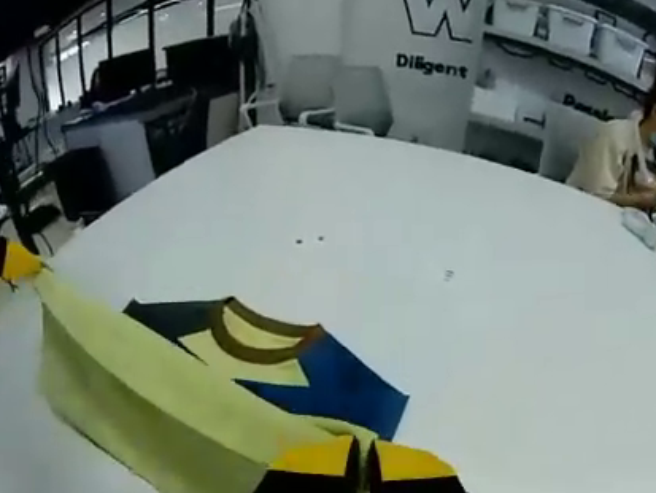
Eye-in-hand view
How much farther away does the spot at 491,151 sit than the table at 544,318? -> Around 68.8 in
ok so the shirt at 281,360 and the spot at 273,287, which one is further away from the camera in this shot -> The spot at 273,287
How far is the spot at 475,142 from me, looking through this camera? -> Around 83.1 in
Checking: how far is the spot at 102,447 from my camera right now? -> Around 9.1 in
